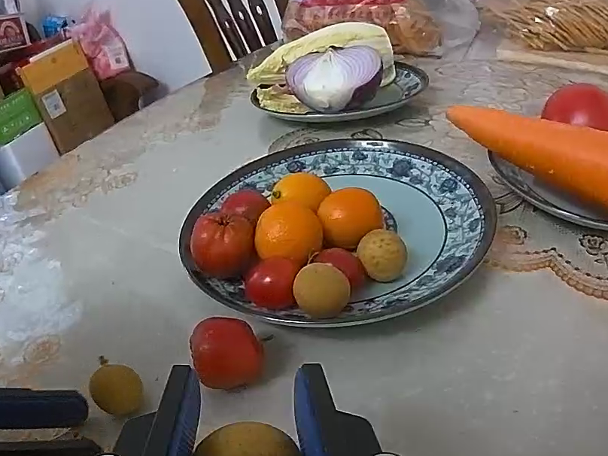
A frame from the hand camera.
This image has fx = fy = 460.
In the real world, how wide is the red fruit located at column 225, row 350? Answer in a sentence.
To grasp the red fruit located at column 225, row 350, the gripper must open about 3 centimetres.
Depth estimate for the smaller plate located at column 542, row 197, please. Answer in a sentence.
The range from the camera to the smaller plate located at column 542, row 197 is 23 centimetres.
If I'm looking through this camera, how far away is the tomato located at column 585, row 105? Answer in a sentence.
Measured from the camera, the tomato located at column 585, row 105 is 23 centimetres away.
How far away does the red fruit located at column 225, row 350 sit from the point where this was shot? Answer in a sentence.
The red fruit located at column 225, row 350 lies at roughly 18 centimetres from the camera.
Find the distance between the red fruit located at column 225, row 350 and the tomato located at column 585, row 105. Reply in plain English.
Straight-line distance, the red fruit located at column 225, row 350 to the tomato located at column 585, row 105: 27 centimetres.
